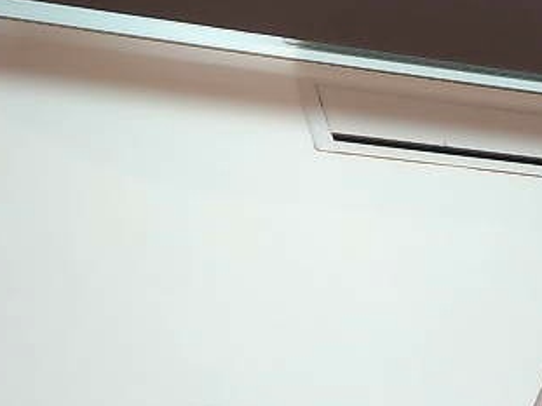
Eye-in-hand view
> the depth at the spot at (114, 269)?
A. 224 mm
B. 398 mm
B.
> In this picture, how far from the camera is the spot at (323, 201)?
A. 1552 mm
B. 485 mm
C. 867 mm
B.
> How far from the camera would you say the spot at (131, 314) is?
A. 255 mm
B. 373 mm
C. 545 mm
B.
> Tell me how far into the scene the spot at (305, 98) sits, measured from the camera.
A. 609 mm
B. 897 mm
A.
